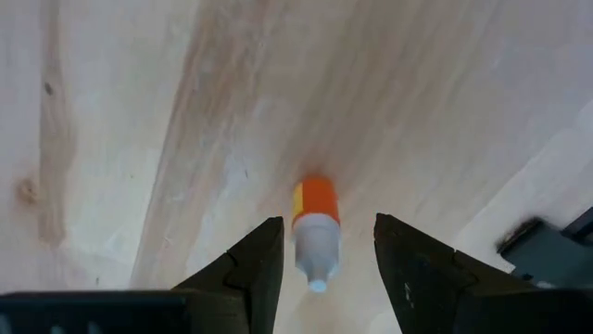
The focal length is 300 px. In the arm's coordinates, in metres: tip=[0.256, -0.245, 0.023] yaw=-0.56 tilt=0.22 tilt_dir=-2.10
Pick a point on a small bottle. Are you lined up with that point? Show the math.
Small bottle: pixel (315, 227)
Going straight down, the gripper lands at: (326, 222)
Error right in the image ~ -0.004 m
Error up in the image ~ -0.001 m
Image right, in the arm's axes = (cos(yaw), sin(yaw)) = (cos(-0.56), sin(-0.56)) = (0.847, -0.531)
Image up, in the arm's axes = (-sin(yaw), cos(yaw)) = (0.531, 0.847)
Move = error right * image right + error up * image up = -0.004 * (0.847, -0.531) + (-0.001) * (0.531, 0.847) = (-0.004, 0.001) m
Target = tip + move = (0.256, -0.245) + (-0.004, 0.001) = (0.252, -0.244) m
Length of the move = sqrt((-0.004)**2 + 0.001**2) = 0.004 m
Lined up (within 0.02 m)? 0.004 < 0.02, so yes
